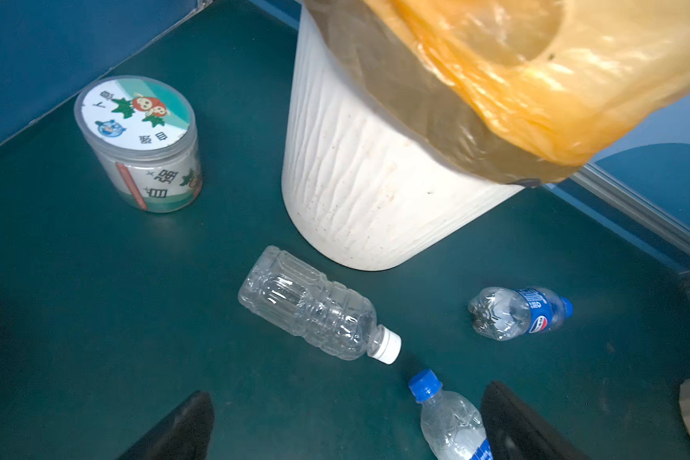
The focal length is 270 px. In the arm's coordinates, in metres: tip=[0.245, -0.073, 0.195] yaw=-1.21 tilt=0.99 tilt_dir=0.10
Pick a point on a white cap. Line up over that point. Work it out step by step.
White cap: pixel (386, 354)
Where the gripper would land: (269, 388)
Gap right in the image ≈ 0.101 m
Gap up in the image ≈ 0.027 m
Image right, in the arm's axes = (cos(yaw), sin(yaw)) = (cos(-1.21), sin(-1.21)) = (0.353, -0.936)
Image up, in the arm's axes = (-sin(yaw), cos(yaw)) = (0.936, 0.353)
Move = gap right × image right + gap up × image up = 0.101 × (0.353, -0.936) + 0.027 × (0.936, 0.353) = (0.061, -0.085) m
Target = tip + move = (0.245, -0.073) + (0.061, -0.085) = (0.306, -0.158) m
Length of the move = √(0.061² + (-0.085)²) = 0.105 m
Lined up already (within 0.02 m)? 0.105 ≥ 0.02, so no
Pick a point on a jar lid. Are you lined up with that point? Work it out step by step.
Jar lid: pixel (134, 112)
Where the gripper would land: (269, 388)
Gap right in the image ≈ -0.141 m
Gap up in the image ≈ 0.186 m
Image right, in the arm's axes = (cos(yaw), sin(yaw)) = (cos(-1.21), sin(-1.21)) = (0.353, -0.936)
Image up, in the arm's axes = (-sin(yaw), cos(yaw)) = (0.936, 0.353)
Move = gap right × image right + gap up × image up = -0.141 × (0.353, -0.936) + 0.186 × (0.936, 0.353) = (0.124, 0.198) m
Target = tip + move = (0.245, -0.073) + (0.124, 0.198) = (0.369, 0.125) m
Length of the move = √(0.124² + 0.198²) = 0.234 m
Lined up (within 0.02 m)? 0.234 ≥ 0.02, so no
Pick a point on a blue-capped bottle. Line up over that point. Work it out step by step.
Blue-capped bottle: pixel (511, 313)
Where the gripper would land: (269, 388)
Gap right in the image ≈ 0.265 m
Gap up in the image ≈ 0.073 m
Image right, in the arm's axes = (cos(yaw), sin(yaw)) = (cos(-1.21), sin(-1.21)) = (0.353, -0.936)
Image up, in the arm's axes = (-sin(yaw), cos(yaw)) = (0.936, 0.353)
Move = gap right × image right + gap up × image up = 0.265 × (0.353, -0.936) + 0.073 × (0.936, 0.353) = (0.162, -0.222) m
Target = tip + move = (0.245, -0.073) + (0.162, -0.222) = (0.407, -0.295) m
Length of the move = √(0.162² + (-0.222)²) = 0.275 m
Lined up already (within 0.02 m)? 0.275 ≥ 0.02, so no
